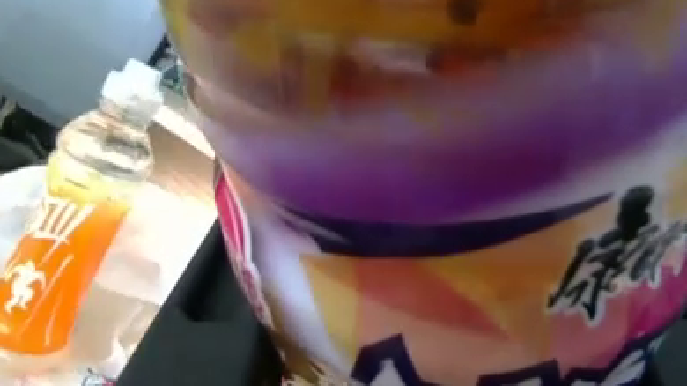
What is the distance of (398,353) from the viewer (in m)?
0.067

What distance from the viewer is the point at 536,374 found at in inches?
2.60

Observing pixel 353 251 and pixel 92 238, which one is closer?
pixel 353 251

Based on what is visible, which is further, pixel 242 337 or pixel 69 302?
pixel 69 302

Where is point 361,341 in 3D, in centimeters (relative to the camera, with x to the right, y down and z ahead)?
(0.2, 1.7, 6.8)

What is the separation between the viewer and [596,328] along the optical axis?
0.064m

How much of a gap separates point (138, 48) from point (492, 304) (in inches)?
27.16

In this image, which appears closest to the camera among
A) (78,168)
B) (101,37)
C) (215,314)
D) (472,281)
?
(472,281)

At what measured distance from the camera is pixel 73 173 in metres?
0.403

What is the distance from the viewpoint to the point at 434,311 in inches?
2.46

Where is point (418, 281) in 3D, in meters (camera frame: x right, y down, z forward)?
(0.008, 0.009, 0.061)

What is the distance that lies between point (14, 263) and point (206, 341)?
1.322ft

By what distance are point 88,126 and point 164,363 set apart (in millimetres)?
377

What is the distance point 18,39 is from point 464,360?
0.767 metres

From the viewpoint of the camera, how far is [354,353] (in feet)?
0.227

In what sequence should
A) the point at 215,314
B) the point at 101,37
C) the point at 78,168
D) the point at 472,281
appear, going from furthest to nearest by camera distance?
the point at 101,37
the point at 78,168
the point at 215,314
the point at 472,281

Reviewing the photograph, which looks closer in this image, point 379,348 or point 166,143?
point 379,348

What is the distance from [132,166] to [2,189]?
114mm

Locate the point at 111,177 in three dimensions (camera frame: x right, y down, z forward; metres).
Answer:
(-0.160, -0.011, 0.410)

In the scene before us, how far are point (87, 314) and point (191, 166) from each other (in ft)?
0.919

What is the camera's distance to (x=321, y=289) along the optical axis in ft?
0.218

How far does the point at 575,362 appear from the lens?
0.066 m

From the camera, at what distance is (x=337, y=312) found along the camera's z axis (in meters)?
0.067
